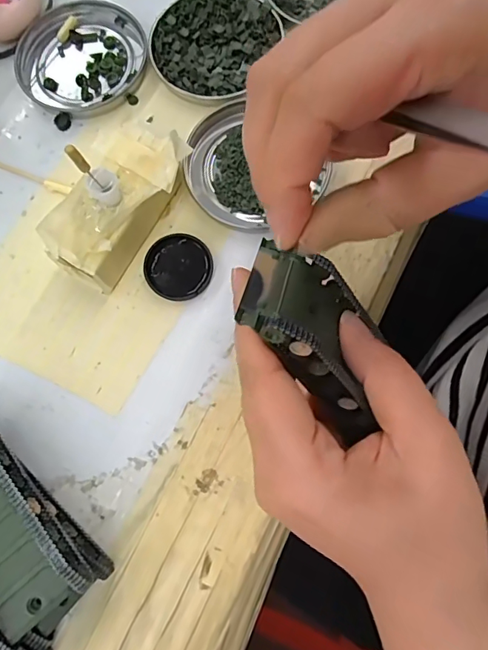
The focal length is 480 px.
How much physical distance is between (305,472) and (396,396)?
4.7 centimetres

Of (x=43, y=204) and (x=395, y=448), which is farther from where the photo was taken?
(x=43, y=204)

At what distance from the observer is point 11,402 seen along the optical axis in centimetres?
24.1

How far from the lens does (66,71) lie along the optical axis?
27.9 centimetres

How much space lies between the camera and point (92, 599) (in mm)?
225

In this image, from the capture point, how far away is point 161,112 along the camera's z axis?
0.272m

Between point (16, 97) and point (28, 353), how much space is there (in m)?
0.160

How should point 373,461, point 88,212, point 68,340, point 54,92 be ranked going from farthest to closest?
point 54,92 > point 68,340 > point 88,212 > point 373,461

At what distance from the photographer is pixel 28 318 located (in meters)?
0.250

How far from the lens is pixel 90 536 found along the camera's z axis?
23.0 cm

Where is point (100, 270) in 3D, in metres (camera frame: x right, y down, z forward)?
(-0.070, -0.027, 0.226)

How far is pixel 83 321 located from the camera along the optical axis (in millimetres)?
250

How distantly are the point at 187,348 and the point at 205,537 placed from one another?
89 mm

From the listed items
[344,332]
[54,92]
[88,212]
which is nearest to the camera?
[344,332]

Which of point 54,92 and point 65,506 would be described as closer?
point 65,506

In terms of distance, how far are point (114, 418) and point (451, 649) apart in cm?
16.8

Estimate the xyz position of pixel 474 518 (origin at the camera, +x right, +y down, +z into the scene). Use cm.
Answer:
(8.0, 6.7, 17.8)

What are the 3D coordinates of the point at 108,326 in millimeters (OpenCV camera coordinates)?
(-72, 1, 250)

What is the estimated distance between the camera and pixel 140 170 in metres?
0.230

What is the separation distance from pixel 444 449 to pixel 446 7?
137mm

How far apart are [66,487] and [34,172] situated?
0.571ft

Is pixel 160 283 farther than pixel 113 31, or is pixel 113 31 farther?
pixel 113 31

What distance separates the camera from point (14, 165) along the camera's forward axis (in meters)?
0.268
